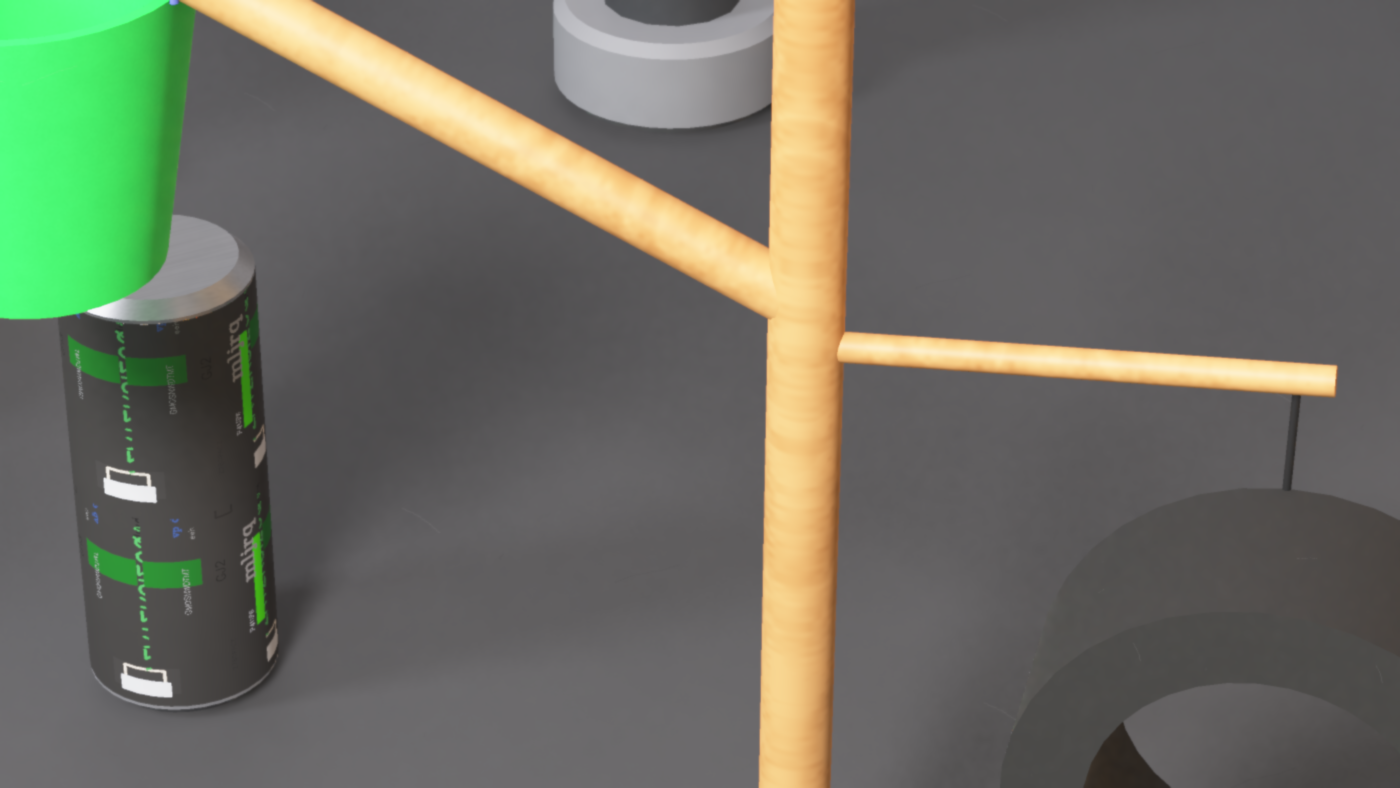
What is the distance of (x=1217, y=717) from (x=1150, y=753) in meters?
0.03

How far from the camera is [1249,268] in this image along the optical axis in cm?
130.4

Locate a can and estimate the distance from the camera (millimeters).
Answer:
(174, 479), 1047 millimeters

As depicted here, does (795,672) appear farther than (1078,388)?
No

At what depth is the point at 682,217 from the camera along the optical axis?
2.789ft

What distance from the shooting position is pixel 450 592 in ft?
3.75

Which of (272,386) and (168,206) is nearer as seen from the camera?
(168,206)

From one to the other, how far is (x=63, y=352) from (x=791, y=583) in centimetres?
25.2

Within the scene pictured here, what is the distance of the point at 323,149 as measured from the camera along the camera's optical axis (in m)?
1.37

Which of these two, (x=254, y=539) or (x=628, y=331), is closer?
(x=254, y=539)

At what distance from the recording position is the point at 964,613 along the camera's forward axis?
113.6 cm

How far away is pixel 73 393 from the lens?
1.05 meters

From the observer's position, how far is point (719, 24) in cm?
137.5

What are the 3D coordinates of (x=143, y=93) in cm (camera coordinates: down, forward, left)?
(-6.6, 86.0, 12.2)

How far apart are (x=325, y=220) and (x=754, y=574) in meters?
0.25

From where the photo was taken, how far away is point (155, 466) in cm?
104.5

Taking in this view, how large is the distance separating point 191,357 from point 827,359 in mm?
236

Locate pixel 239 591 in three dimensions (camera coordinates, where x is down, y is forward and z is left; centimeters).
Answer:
(5.4, 107.6, 12.6)
